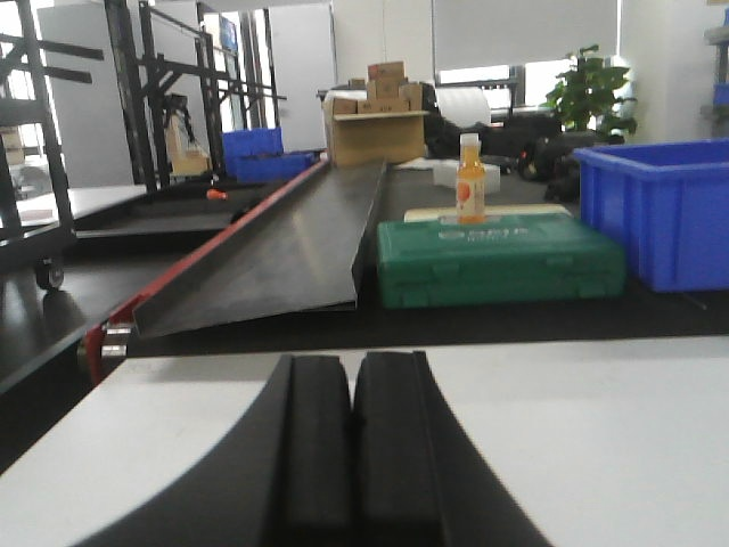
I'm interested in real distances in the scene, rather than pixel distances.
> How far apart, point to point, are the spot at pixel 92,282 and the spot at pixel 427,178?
120.4 cm
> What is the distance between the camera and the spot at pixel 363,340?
77.9 cm
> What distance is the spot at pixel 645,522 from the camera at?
42.9 cm
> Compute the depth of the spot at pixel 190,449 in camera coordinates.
57.0 cm
